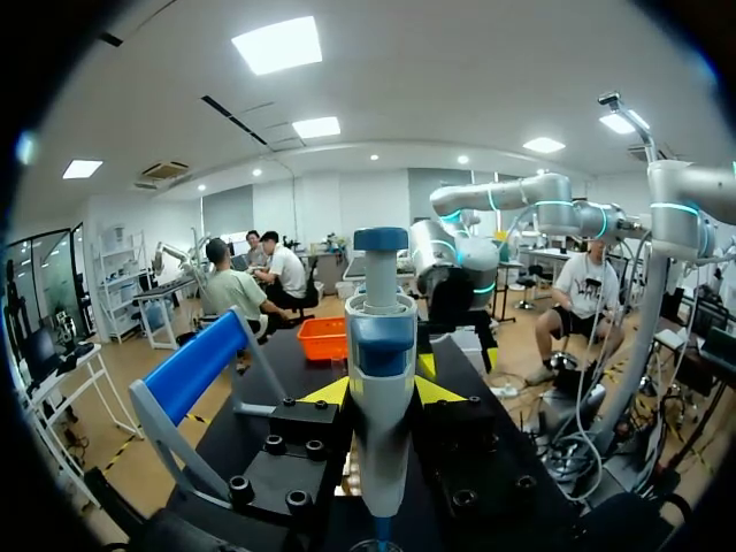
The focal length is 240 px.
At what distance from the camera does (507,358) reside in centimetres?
194.2

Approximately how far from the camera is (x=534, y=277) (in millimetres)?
3429

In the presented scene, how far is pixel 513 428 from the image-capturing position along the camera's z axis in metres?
0.395

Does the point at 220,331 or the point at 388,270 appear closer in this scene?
the point at 388,270

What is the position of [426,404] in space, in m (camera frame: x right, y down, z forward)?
(0.016, 0.041, 0.079)

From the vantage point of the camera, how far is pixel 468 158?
429.5 centimetres

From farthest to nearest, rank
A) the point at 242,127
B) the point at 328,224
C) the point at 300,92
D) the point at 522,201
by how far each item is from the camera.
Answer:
the point at 328,224
the point at 242,127
the point at 300,92
the point at 522,201

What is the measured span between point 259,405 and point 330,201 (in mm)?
5260

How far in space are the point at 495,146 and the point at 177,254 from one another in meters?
5.217

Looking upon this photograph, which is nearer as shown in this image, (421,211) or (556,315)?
(556,315)

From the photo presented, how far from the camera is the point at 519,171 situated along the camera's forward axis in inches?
195.15

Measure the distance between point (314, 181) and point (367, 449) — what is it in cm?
574.6

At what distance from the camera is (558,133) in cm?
242.1

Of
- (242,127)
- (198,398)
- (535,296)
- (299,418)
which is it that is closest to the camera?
(299,418)

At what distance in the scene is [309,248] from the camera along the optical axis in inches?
162.49

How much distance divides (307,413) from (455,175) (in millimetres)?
6338

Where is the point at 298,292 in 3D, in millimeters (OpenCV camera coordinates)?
(-897, 51, 2586)

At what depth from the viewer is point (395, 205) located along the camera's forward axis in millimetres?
5435

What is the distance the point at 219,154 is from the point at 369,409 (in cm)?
428.9

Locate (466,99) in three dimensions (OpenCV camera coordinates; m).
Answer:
(0.998, -2.186, 2.073)

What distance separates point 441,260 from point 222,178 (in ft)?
17.370

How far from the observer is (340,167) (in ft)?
15.764

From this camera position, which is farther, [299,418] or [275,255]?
[275,255]
